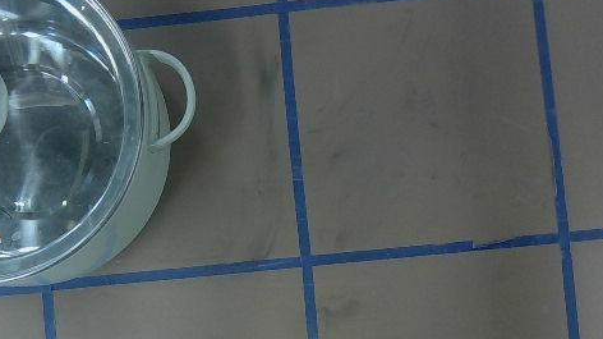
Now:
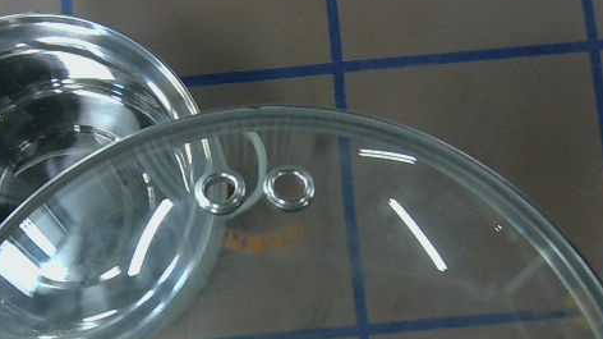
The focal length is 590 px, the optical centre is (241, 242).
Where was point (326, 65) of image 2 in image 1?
[272, 5]
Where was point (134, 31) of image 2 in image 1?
out of view
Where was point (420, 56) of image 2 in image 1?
out of view
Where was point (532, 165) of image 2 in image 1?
[470, 100]
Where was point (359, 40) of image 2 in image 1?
out of view
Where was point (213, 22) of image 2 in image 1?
out of view
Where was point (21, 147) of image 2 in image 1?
out of view
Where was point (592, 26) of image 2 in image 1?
out of view
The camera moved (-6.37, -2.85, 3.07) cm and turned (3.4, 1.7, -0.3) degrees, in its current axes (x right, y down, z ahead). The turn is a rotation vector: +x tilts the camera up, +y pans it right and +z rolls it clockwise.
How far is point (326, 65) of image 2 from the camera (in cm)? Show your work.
Match in image 1: (272, 5)
Lens distortion: small
With the camera's turn undone = (272, 5) rotated by (-3.4, -1.7, 0.3) degrees = (255, 45)
Parallax in x = 255 - 326 = -71 px
Pixels from centre = 255 - 241 = 14 px
Depth = (focal length * move right - pixels from centre * move ahead) / parallax = (590 * (-6.37) - 14 * 3.07) / (-71) = (-3758.3 - 42.98) / (-71) = -3801.28 / (-71) = 53.5 cm
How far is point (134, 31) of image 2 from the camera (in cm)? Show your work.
Match in image 1: out of view, so can't triangulate
Depth ≈ 53.4 cm
